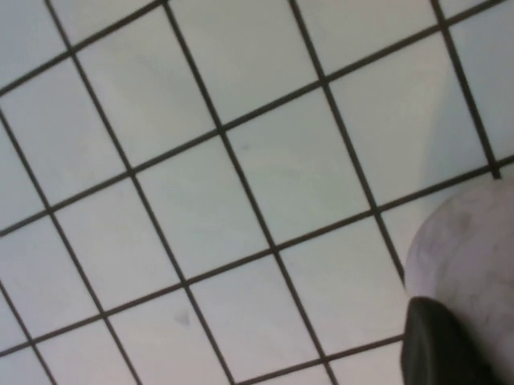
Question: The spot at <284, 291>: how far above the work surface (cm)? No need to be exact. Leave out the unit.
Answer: 0

